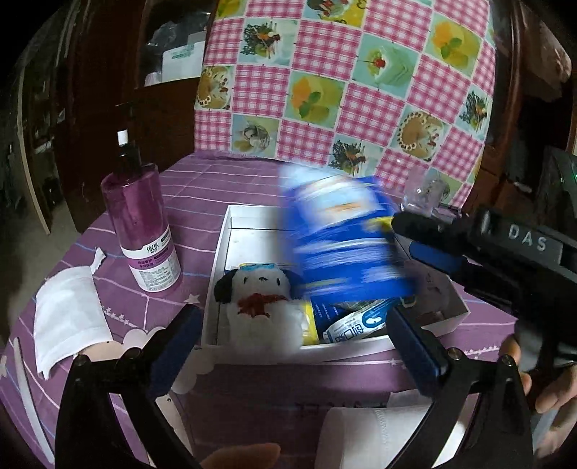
is there a purple-clothed table here
(Y/N) -> Y
Calculate the distance from the purple pump bottle at (144, 231) to point (278, 290). (Unit: cm) -> Straight line: 12.4 cm.
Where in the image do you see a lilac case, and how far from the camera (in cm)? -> I can't find the lilac case in this picture.
How far into the scene is point (341, 413), counting from the camera? (Unit: cm) -> About 10.3 cm.
Which is farther from the spot the photo was taken from, point (419, 358) or point (360, 403)? -> That would be point (360, 403).
whether the white plush dog at (260, 299) is farther from the viewer than point (177, 228)
(Y/N) -> N
